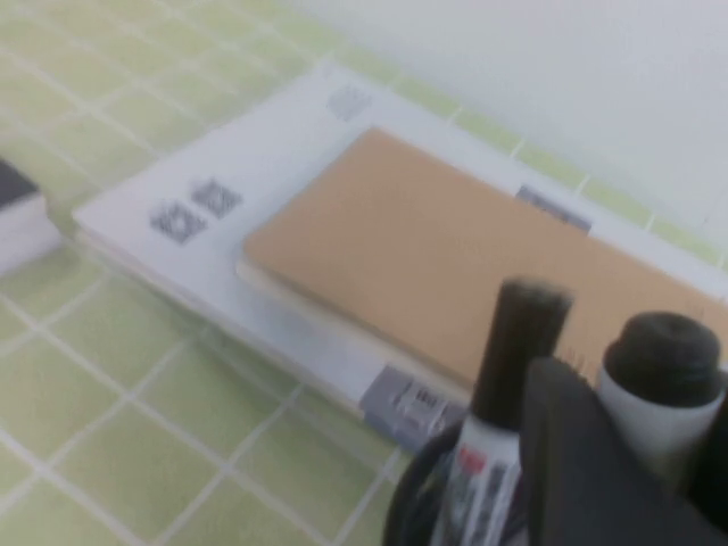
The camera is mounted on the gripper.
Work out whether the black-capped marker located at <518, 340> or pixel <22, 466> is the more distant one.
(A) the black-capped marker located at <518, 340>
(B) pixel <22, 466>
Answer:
(B)
